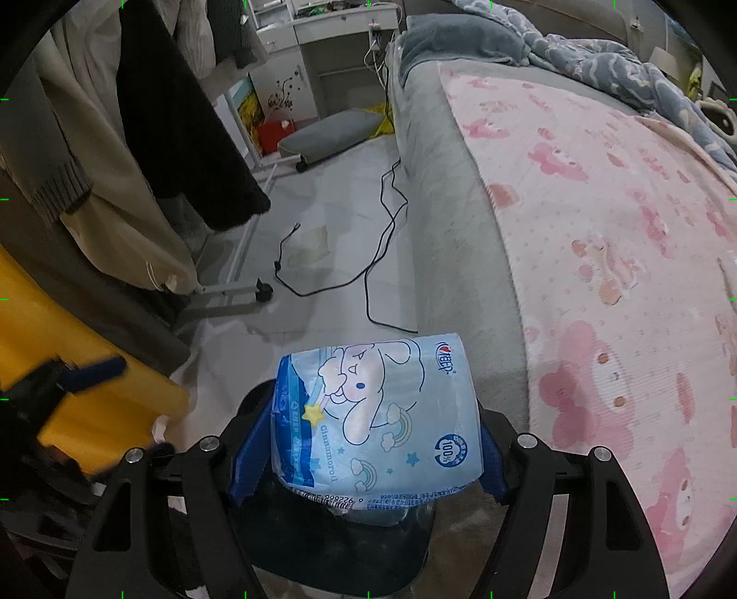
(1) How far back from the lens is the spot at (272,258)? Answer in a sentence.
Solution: It's roughly 79.7 centimeters from the lens.
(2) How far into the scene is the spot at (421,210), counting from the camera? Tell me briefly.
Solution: Around 35.0 centimeters.
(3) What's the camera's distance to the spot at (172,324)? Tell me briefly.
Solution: 70.6 centimeters from the camera.
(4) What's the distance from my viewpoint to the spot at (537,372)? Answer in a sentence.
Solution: It's roughly 11.7 centimeters from the lens.
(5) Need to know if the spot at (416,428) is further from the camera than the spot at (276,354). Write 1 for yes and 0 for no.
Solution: 0
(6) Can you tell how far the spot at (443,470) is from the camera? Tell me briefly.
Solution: 7.6 centimeters.
